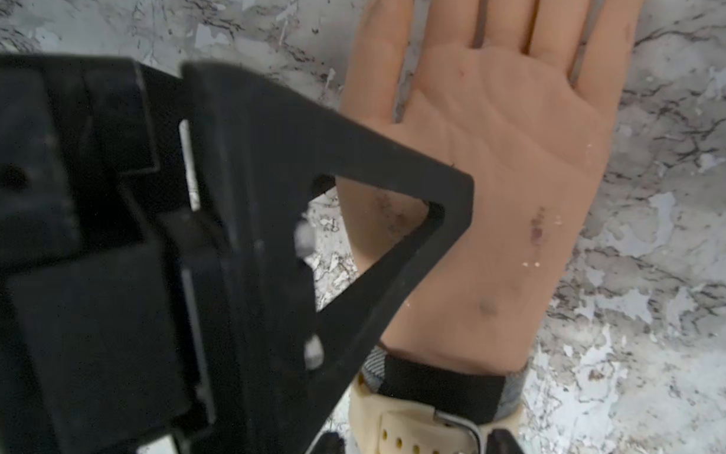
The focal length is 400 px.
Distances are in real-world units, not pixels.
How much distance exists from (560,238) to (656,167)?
0.057 metres

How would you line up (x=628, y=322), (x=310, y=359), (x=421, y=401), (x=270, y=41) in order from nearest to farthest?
(x=310, y=359)
(x=421, y=401)
(x=628, y=322)
(x=270, y=41)

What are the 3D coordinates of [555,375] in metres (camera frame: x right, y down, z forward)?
(0.077, 0.055, 0.150)

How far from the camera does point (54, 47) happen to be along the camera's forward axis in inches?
8.30

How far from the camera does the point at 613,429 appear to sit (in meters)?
0.145

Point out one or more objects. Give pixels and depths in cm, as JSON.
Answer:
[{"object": "watch", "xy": [386, 435], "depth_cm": 11.6}]

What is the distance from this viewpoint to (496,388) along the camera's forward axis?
11.3 cm

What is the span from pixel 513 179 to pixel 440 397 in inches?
2.52

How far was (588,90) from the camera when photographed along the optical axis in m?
0.121

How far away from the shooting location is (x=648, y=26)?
0.131 m

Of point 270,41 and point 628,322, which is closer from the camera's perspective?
point 628,322

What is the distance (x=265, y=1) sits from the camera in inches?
6.88

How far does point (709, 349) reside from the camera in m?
0.132

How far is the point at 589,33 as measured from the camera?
136mm

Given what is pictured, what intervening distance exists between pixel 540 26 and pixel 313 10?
9.2 centimetres

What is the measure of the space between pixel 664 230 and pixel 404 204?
0.099 m

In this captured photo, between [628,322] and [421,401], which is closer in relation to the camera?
[421,401]

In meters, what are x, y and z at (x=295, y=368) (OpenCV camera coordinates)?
(-0.011, 0.023, 0.070)
